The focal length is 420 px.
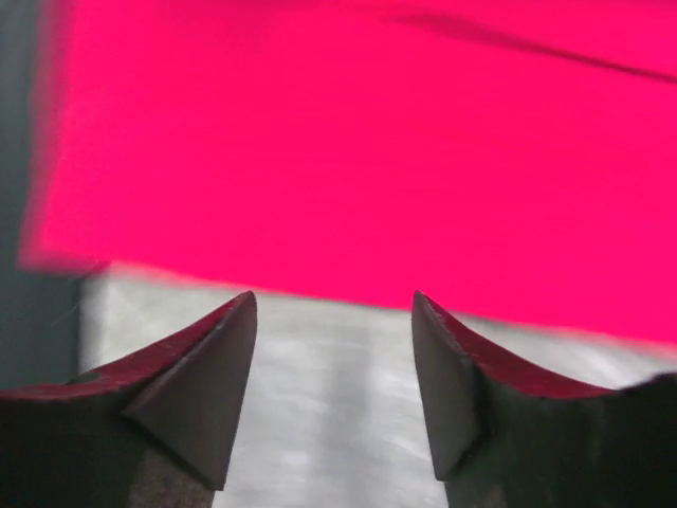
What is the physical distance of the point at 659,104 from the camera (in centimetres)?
22.7

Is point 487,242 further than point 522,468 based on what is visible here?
Yes

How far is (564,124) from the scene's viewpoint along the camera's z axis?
0.231 metres

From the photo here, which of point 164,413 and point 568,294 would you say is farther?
point 568,294

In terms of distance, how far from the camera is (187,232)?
9.71 inches

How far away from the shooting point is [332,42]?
0.777 ft

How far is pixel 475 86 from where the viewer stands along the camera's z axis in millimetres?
233

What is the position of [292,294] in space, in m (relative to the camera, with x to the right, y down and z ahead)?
(-0.032, 0.025, 0.248)

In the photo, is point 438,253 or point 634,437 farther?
point 438,253

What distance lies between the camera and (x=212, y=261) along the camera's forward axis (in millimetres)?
247

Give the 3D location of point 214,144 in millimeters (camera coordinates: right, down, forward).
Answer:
(-78, -63, 244)

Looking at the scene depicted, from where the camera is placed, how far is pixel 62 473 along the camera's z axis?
0.054 metres

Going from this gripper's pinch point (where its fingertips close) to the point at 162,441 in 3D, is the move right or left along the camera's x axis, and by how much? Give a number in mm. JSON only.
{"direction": "left", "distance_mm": 28}

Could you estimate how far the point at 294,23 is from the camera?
0.238 meters

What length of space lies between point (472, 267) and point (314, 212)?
0.096 meters

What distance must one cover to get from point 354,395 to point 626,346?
16.1cm

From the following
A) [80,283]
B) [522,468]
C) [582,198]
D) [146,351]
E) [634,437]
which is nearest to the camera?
[634,437]

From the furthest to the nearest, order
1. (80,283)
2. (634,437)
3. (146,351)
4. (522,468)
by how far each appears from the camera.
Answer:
(80,283) > (146,351) > (522,468) > (634,437)

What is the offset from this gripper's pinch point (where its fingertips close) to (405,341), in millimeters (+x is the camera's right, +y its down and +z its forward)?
(40, 34, 97)

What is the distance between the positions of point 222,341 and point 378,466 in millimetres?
185

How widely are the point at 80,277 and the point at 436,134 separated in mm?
229

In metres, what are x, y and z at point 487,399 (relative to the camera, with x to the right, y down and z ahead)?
(0.022, 0.024, 0.066)

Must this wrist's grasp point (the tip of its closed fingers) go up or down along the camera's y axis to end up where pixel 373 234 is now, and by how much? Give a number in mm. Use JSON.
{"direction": "up", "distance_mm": 29}

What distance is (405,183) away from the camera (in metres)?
0.238

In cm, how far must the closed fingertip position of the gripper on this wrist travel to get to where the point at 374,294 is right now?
9.6

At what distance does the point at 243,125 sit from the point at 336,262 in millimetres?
97

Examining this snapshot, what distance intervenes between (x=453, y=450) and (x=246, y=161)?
0.199m
